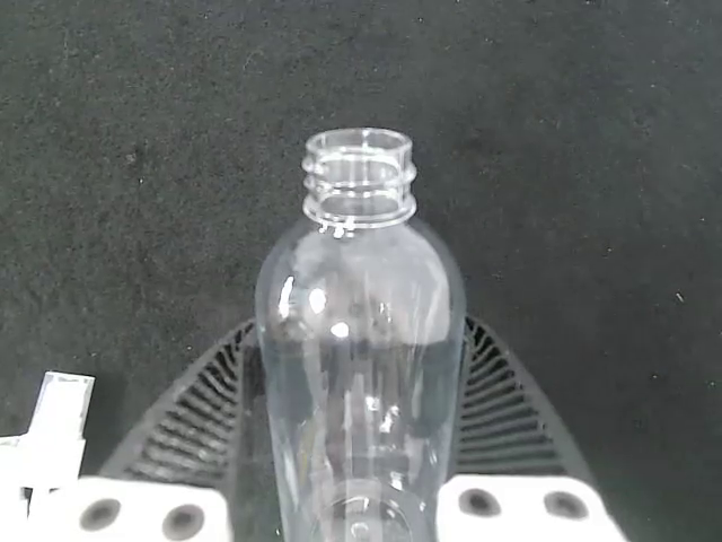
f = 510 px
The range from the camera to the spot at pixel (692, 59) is 22.0 cm.
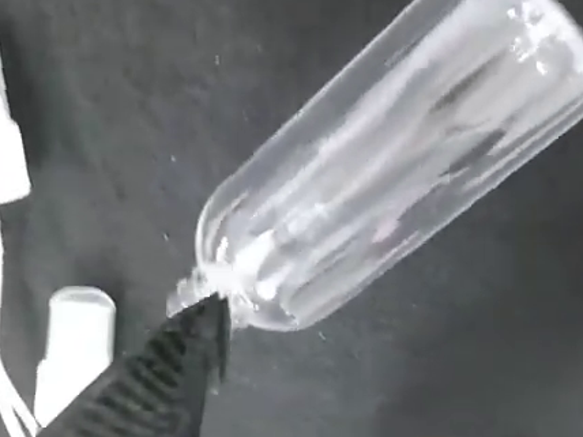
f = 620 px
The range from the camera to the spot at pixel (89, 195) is 16.9 cm.
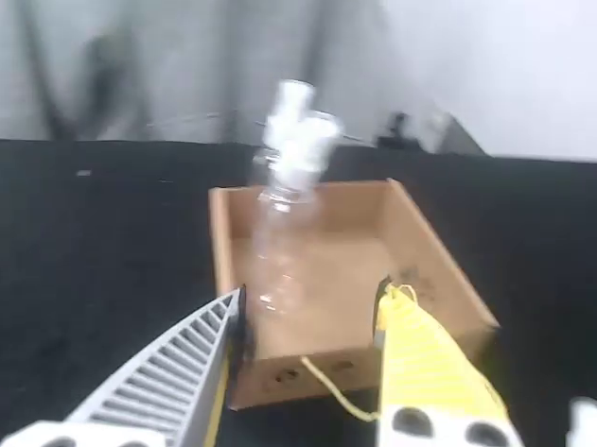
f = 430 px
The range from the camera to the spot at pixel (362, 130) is 75.0 cm.
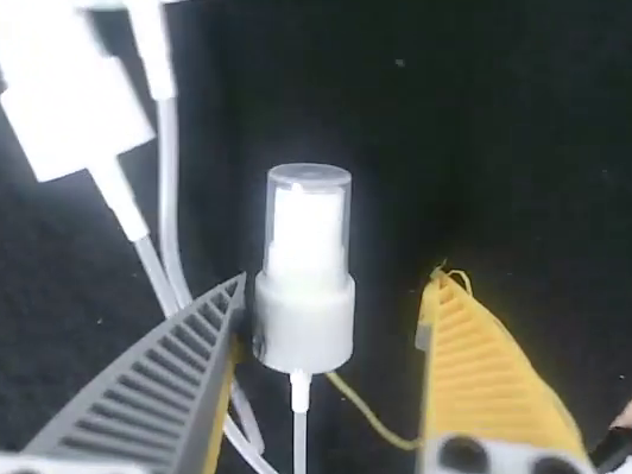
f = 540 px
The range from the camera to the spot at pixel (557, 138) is 13.0 cm.
